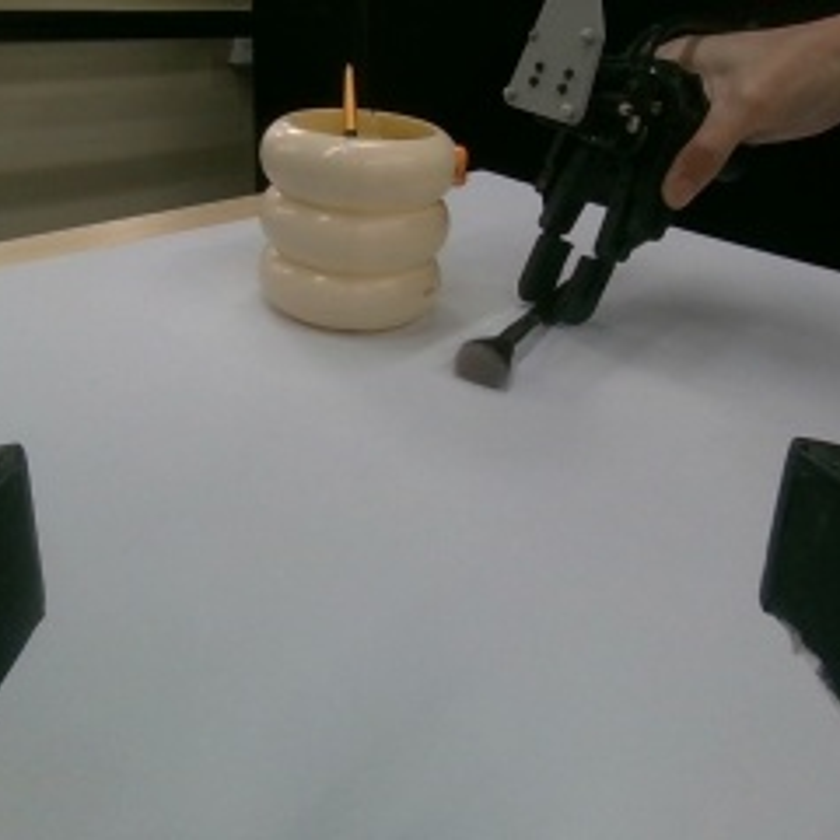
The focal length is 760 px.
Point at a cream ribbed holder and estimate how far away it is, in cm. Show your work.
Pixel: (358, 218)
Endpoints: (260, 220), (446, 220)
Apparent span = 446 − 260 = 186 px
Real span ≈ 9.6 cm
Distance from the camera = focal length × real span / apparent span = 760 × 9.6 / 186 = 39.2 cm
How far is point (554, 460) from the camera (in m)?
0.316
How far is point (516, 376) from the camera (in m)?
0.379
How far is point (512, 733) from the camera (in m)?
0.203
